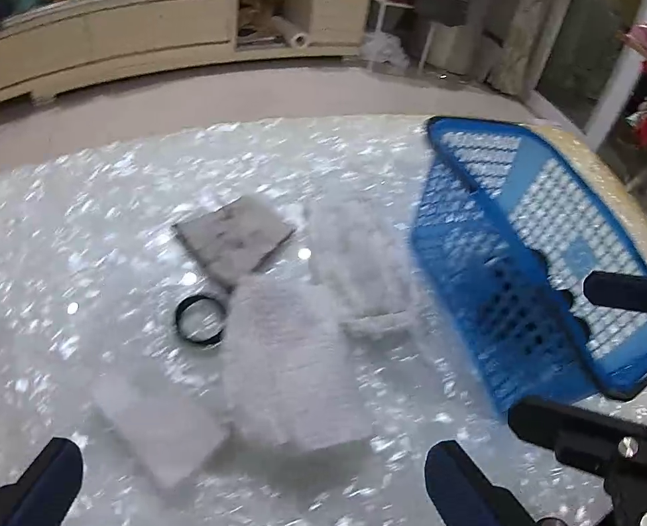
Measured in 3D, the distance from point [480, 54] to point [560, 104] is 52 centimeters.
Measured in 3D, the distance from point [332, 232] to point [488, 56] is 209 centimeters.
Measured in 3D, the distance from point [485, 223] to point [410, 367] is 13 centimeters.
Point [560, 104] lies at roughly 189 centimeters from the camera.
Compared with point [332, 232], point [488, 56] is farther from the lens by 151 centimeters.
